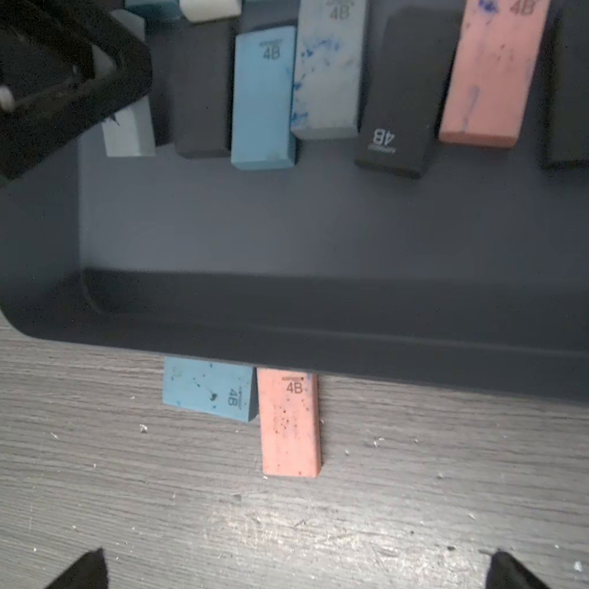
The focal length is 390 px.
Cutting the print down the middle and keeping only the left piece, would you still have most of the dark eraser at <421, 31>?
No
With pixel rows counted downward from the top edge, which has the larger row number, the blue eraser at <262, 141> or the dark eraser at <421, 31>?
The blue eraser
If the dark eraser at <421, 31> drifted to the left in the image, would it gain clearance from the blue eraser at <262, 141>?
No
